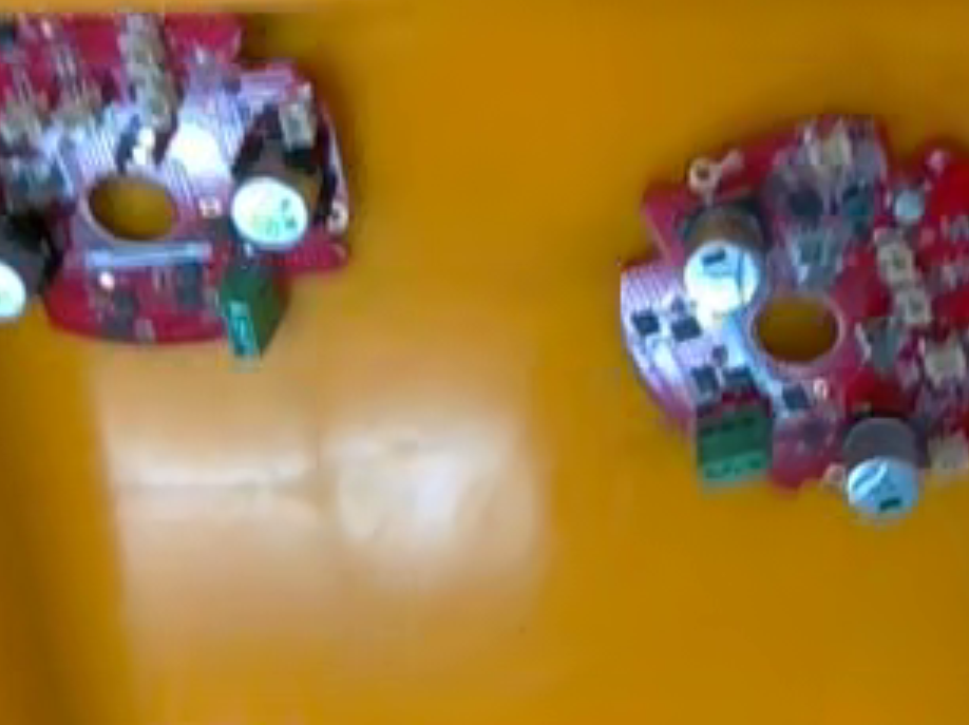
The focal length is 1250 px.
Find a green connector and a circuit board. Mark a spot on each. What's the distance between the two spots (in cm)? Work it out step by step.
Green connector: at (251, 305), depth ≈ 25.7 cm
Circuit board: at (926, 289), depth ≈ 25.7 cm
Gap in the image plane ≈ 13.9 cm
Depth gap = 25.7 − 25.7 = 0.0 cm
Straight-line distance = √(gap in the image plane² + depth gap²) = √(13.9² + 0.0²) = 13.9 cm
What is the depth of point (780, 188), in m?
0.25
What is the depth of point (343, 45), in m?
0.25
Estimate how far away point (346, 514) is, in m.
0.31
